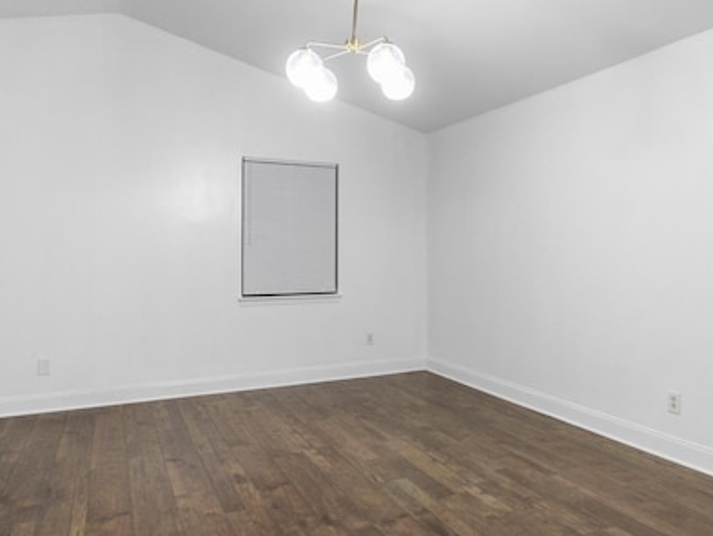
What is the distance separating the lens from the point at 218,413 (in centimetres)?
447

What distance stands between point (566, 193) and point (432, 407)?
6.25 feet

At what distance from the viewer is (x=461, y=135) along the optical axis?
548cm

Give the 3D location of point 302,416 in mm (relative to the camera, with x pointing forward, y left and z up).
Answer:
(4332, 401, -1115)

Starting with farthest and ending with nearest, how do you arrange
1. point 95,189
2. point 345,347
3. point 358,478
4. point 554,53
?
1. point 345,347
2. point 95,189
3. point 554,53
4. point 358,478

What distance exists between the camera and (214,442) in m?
3.77

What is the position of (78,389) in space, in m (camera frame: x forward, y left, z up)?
(4.67, 2.17, -0.97)

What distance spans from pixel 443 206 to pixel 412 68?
1.55 m

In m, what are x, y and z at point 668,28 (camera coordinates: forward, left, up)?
(3.27, -1.73, 1.31)

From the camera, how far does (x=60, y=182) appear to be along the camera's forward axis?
4670 mm

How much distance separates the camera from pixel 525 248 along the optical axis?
4624mm

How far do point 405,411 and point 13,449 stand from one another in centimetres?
261

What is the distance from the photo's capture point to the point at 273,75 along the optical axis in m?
5.43

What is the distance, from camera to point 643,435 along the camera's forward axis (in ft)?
11.4

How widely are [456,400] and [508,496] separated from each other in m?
1.95

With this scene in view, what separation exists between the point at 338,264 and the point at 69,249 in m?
2.26

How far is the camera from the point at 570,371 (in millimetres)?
4112

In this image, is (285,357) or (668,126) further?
(285,357)

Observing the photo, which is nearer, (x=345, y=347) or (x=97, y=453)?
(x=97, y=453)

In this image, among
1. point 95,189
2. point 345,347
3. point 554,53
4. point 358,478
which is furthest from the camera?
point 345,347

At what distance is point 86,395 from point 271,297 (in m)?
1.69

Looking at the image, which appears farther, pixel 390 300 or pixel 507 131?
pixel 390 300

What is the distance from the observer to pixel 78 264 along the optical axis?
4705 mm
